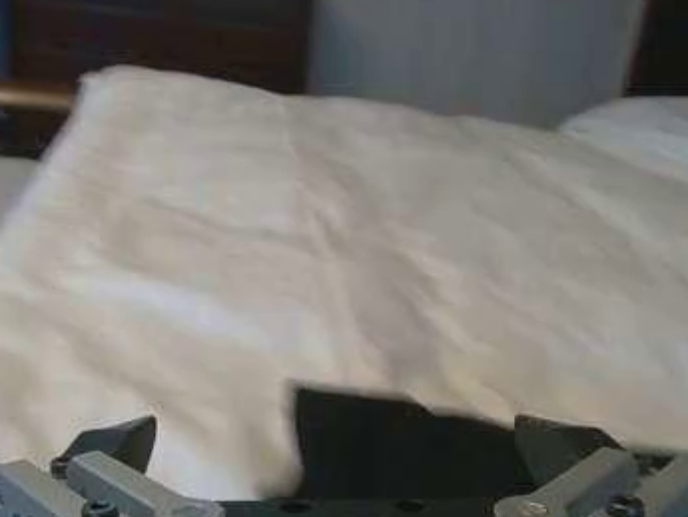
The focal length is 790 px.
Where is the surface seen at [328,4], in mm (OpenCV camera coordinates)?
(-72, -1111, 3444)

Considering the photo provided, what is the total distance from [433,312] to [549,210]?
394mm

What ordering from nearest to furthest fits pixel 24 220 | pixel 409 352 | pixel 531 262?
pixel 409 352 → pixel 24 220 → pixel 531 262

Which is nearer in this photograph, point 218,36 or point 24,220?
point 24,220

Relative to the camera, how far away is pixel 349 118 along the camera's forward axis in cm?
136.8

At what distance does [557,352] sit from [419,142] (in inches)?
25.82

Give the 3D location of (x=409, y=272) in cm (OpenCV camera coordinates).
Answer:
(5.7, 1.2, 69.5)

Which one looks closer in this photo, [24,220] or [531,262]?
[24,220]

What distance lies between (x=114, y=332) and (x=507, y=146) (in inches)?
39.00

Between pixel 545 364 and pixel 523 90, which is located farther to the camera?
pixel 523 90

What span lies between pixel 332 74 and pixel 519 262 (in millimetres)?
2913

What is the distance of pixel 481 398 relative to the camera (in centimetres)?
53.5

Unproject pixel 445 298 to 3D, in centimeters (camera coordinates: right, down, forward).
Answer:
(8.3, 3.3, 65.9)

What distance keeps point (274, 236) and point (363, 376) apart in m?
0.250

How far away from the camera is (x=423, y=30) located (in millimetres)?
3546

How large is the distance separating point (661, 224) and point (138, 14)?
239.5cm

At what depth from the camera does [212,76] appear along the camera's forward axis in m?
2.997

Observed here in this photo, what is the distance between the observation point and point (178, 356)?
49.6 cm

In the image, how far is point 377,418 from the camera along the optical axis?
0.408 metres

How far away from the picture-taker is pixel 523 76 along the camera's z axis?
145.25 inches

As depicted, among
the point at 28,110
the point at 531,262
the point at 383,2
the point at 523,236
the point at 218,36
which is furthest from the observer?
the point at 383,2

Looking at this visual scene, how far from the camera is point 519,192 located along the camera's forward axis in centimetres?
103.5

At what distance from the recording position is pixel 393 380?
0.504m
